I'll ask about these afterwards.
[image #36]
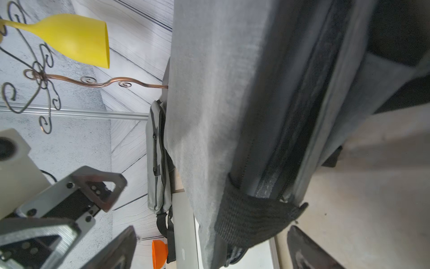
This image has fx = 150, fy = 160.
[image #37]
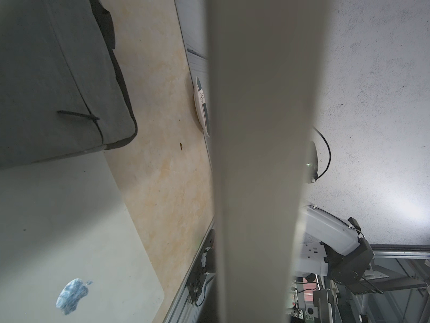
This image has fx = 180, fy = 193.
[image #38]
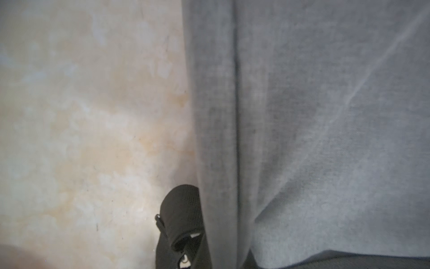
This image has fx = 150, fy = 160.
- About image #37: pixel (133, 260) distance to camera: 30.9 cm
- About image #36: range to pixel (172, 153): 30.3 cm
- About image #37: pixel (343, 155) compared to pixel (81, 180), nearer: pixel (81, 180)
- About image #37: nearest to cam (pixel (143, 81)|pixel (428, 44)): pixel (143, 81)
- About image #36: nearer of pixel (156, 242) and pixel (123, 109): pixel (156, 242)
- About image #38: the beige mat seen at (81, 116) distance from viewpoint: 15.1 cm
